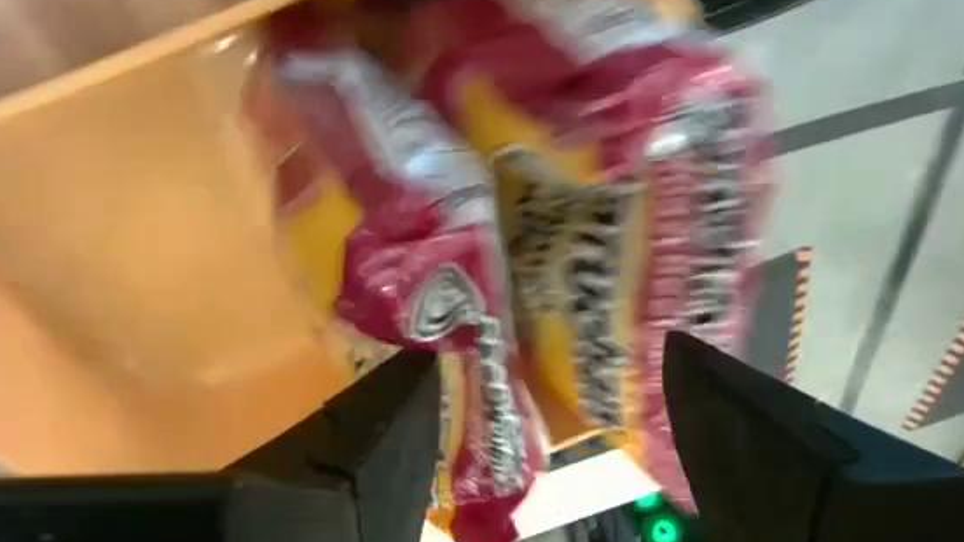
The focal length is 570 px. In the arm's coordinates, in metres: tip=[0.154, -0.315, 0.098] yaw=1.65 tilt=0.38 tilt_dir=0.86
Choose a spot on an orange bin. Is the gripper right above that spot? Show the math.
Orange bin: pixel (110, 207)
Going straight down, the gripper lands at: (519, 274)
Gap right in the image ≈ -0.107 m
Gap up in the image ≈ -0.008 m (as if seen from straight overhead; perspective puts the point's pixel above the landing spot)
Image right, in the arm's axes = (cos(yaw), sin(yaw)) = (cos(1.65), sin(1.65)) = (-0.079, 0.997)
Image up, in the arm's axes = (-sin(yaw), cos(yaw)) = (-0.997, -0.079)
Move = gap right × image right + gap up × image up = -0.107 × (-0.079, 0.997) + (-0.008) × (-0.997, -0.079) = (0.016, -0.106) m
New position = tip + move = (0.154, -0.315) + (0.016, -0.106) = (0.170, -0.421) m
Length of the move = √(0.016² + (-0.106)²) = 0.107 m
Lined up (within 0.02 m)? 0.107 ≥ 0.02, so no
